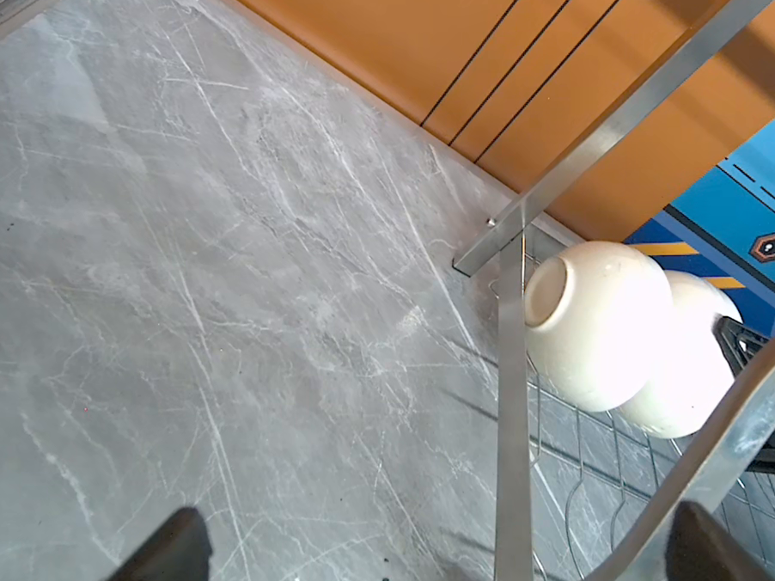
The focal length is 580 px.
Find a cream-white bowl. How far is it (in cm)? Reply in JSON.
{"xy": [594, 297], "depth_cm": 37.6}
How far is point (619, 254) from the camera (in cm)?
39.4
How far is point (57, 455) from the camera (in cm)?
25.9
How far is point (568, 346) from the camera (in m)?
0.378
